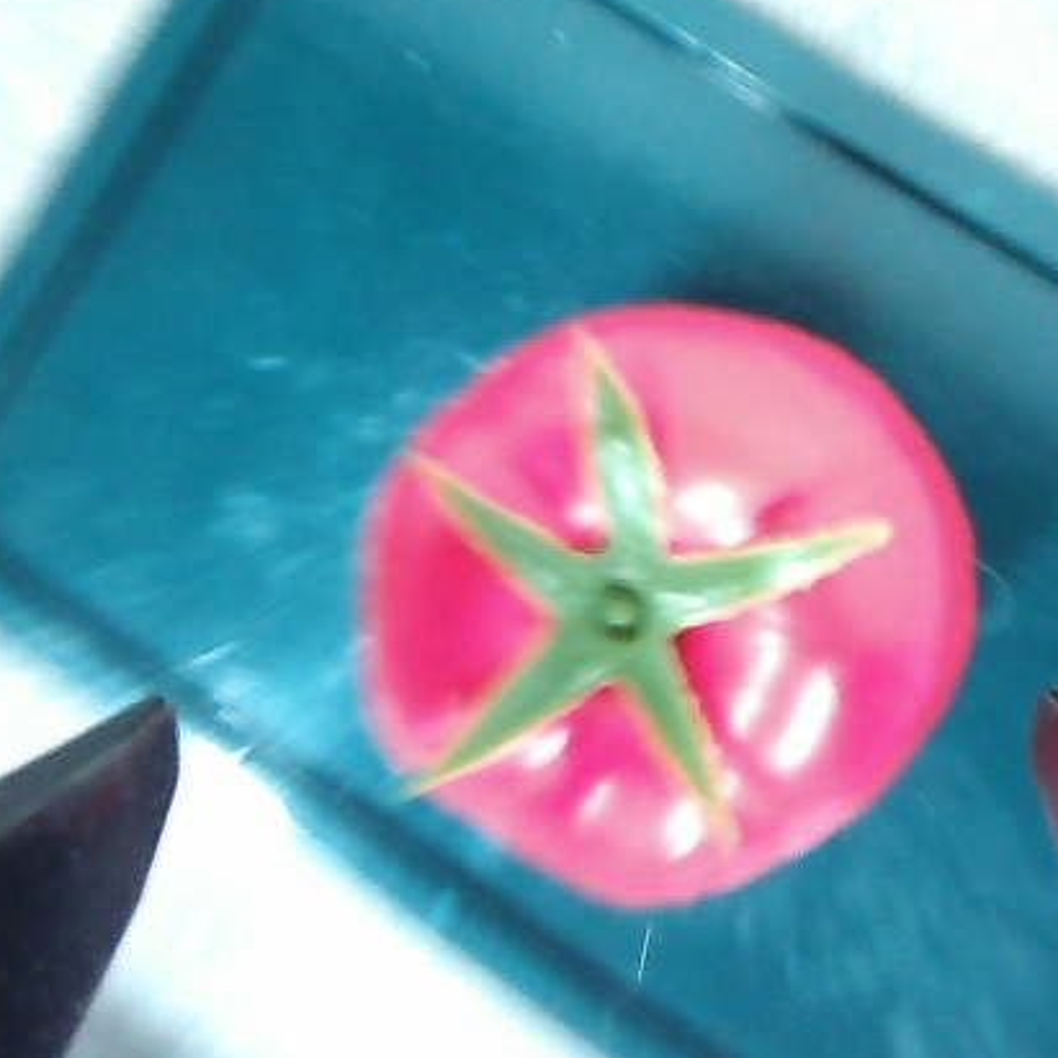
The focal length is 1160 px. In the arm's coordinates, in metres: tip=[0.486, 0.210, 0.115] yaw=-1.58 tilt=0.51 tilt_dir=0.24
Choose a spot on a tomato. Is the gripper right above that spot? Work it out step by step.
Tomato: at (668, 557)
Where the gripper would land: (624, 720)
Error right in the picture ≈ 0.006 m
Error up in the picture ≈ 0.019 m
Picture right, in the arm's axes = (cos(yaw), sin(yaw)) = (cos(-1.58), sin(-1.58)) = (-0.009, -1.000)
Picture up, in the arm's axes = (-sin(yaw), cos(yaw)) = (1.000, -0.009)
Move = error right * picture right + error up * picture up = 0.006 * (-0.009, -1.000) + 0.019 * (1.000, -0.009) = (0.019, -0.006) m
Goal = tip + move = (0.486, 0.210) + (0.019, -0.006) = (0.505, 0.204) m
Length of the move = sqrt(0.019^2 + (-0.006)^2) = 0.01992 m
Lined up (within 0.02 m)? 0.01992 < 0.02, so yes
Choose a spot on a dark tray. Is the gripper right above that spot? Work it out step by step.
Dark tray: at (426, 119)
Where the gripper would land: (624, 720)
Error right in the picture ≈ -0.042 m
Error up in the picture ≈ 0.096 m
Picture right, in the arm's axes = (cos(yaw), sin(yaw)) = (cos(-1.58), sin(-1.58)) = (-0.009, -1.000)
Picture up, in the arm's axes = (-sin(yaw), cos(yaw)) = (1.000, -0.009)
Move = error right * picture right + error up * picture up = -0.042 * (-0.009, -1.000) + 0.096 * (1.000, -0.009) = (0.096, 0.041) m
Goal = tip + move = (0.486, 0.210) + (0.096, 0.041) = (0.582, 0.251) m
Length of the move = sqrt(0.096^2 + 0.041^2) = 0.104 m
Lined up (within 0.02 m)? 0.104 >= 0.02, so no
